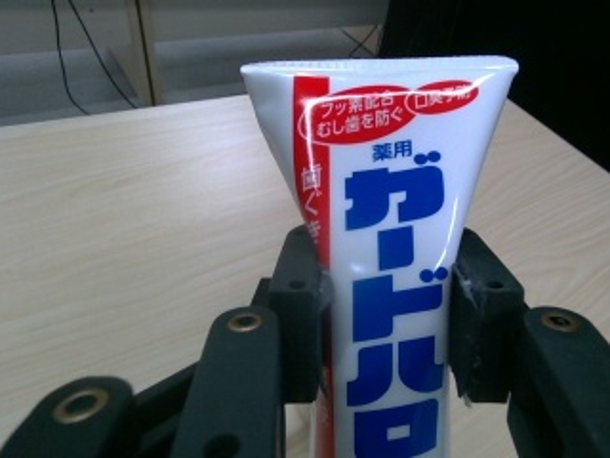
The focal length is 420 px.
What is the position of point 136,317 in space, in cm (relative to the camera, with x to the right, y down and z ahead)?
(-11.3, 6.0, 29.0)

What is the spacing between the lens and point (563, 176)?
0.466 metres

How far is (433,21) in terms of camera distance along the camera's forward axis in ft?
4.103

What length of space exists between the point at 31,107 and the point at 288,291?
5.005 ft

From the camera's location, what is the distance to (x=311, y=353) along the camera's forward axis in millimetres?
78

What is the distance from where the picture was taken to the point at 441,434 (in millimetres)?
90

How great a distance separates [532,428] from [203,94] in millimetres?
1691

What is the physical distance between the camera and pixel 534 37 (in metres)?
0.964

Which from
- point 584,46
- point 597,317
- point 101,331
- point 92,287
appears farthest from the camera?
point 584,46

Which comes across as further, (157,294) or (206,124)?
(206,124)

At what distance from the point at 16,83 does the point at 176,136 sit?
1.179 metres

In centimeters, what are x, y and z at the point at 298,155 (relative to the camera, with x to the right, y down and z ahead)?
(-0.1, -1.4, 8.1)

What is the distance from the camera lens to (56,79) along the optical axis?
133.3 cm

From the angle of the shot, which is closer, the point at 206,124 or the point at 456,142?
the point at 456,142

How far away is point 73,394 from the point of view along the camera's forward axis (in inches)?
2.34

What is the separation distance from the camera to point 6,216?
334 mm

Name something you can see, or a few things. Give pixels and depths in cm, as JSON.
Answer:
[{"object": "tube", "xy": [393, 249], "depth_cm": 8.2}]
